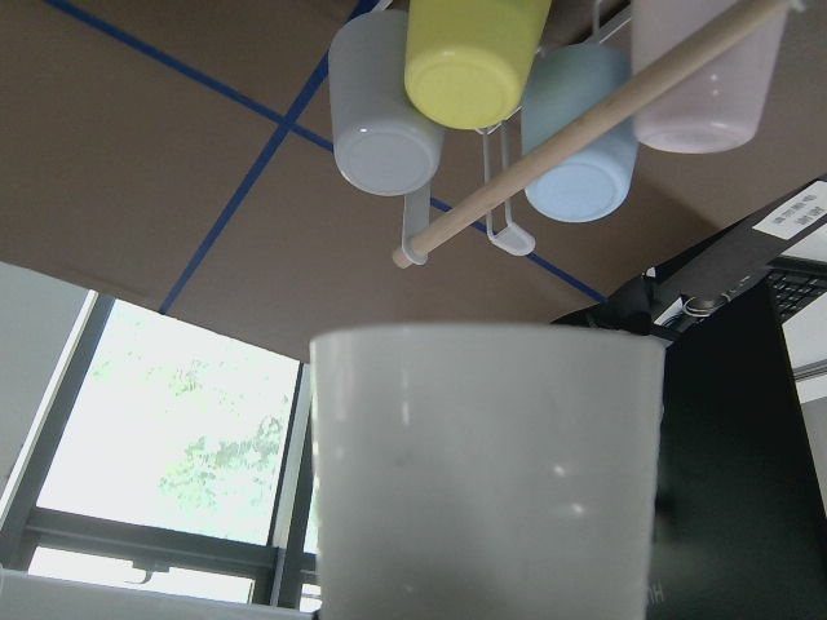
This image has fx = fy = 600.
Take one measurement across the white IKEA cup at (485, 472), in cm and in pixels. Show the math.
Actual size ≈ 6.1 cm
Edges: (315, 472), (654, 472)
Size in the image = 654 - 315 = 339 px
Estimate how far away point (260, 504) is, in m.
2.24
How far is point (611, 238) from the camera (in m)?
0.61
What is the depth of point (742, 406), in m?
0.58
